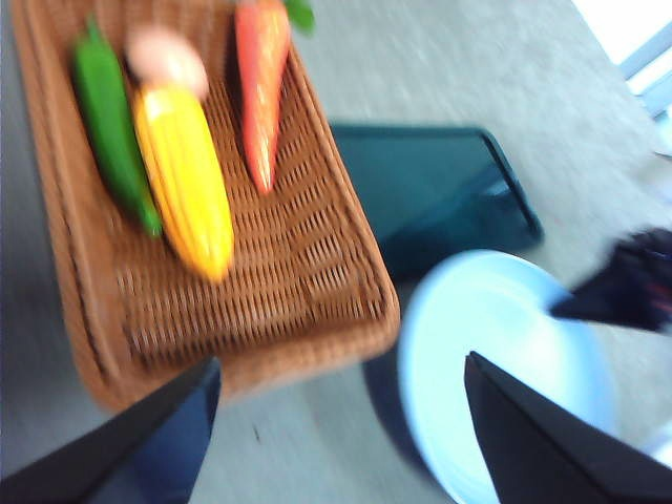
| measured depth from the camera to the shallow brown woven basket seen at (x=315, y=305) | 14.0 in. |
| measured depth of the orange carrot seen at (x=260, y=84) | 14.6 in. |
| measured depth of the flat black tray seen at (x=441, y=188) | 20.1 in. |
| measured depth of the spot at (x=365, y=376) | 14.5 in. |
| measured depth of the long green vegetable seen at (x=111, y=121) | 12.4 in. |
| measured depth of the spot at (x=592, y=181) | 27.1 in. |
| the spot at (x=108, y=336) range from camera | 9.7 in. |
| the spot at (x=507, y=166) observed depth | 23.1 in. |
